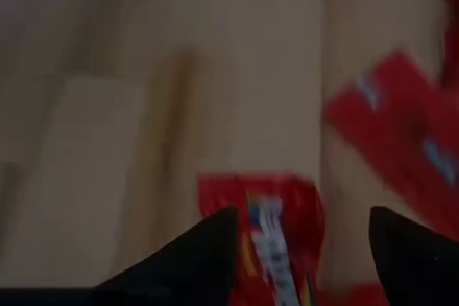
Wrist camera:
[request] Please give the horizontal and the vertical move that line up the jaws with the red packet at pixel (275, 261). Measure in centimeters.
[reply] Move the gripper 1.1 cm left and 2.9 cm down.
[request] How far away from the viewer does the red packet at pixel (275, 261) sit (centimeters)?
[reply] 13.9 cm or so.
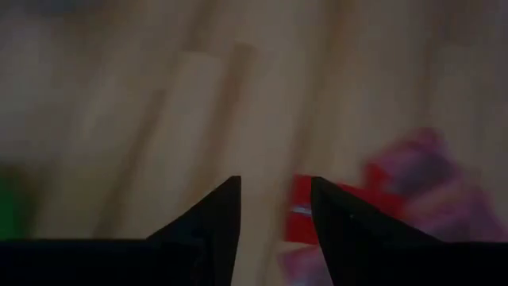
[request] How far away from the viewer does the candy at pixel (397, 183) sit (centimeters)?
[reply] 25.8 cm or so.
